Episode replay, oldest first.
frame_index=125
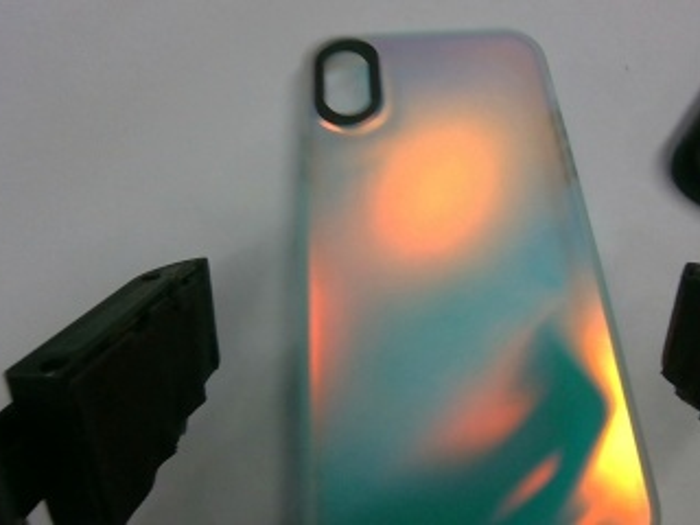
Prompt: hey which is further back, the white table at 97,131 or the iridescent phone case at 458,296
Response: the white table

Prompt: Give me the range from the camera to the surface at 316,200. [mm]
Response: 134 mm

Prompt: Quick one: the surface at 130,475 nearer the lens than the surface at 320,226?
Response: yep

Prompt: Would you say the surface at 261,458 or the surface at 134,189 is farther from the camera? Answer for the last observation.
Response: the surface at 134,189

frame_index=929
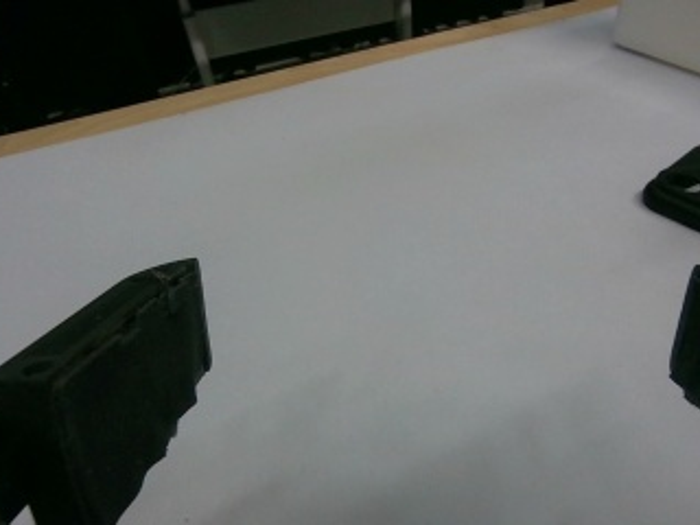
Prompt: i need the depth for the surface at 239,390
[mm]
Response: 187 mm

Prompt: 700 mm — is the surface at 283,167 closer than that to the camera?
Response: yep

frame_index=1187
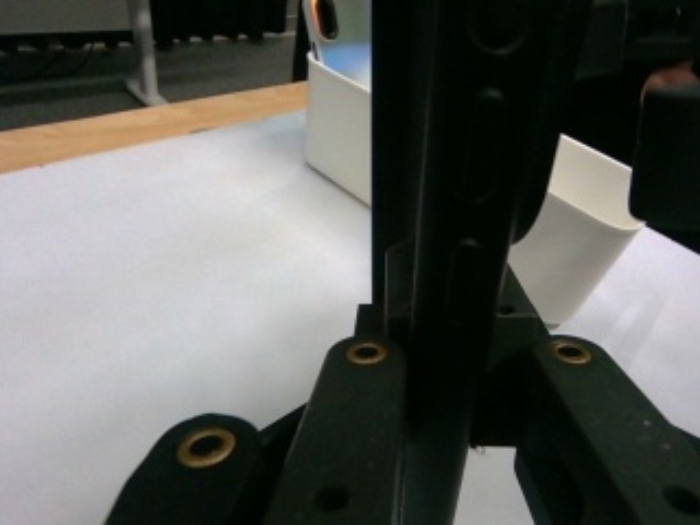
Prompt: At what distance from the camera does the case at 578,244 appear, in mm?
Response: 273 mm

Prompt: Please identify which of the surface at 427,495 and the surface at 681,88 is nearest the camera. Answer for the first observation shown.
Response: the surface at 427,495

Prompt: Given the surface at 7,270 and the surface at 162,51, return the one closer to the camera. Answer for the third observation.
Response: the surface at 7,270

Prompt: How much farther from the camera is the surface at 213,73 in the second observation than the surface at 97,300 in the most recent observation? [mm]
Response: 1342 mm

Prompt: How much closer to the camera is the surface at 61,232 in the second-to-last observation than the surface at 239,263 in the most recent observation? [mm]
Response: 45 mm

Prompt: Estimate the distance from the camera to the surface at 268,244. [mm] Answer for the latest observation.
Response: 339 mm

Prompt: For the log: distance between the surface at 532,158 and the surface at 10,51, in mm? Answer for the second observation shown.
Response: 1916 mm

